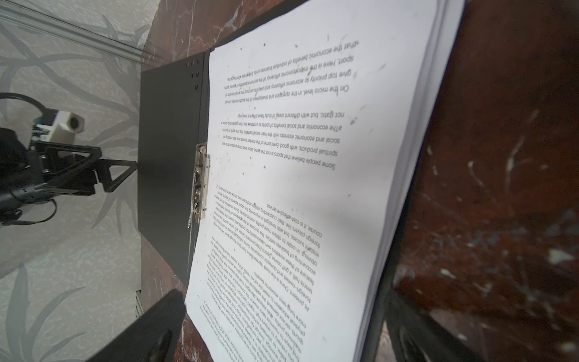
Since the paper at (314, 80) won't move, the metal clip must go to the right in the image to meet it.
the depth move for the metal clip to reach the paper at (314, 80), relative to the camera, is closer
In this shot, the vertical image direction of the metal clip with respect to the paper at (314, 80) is down.
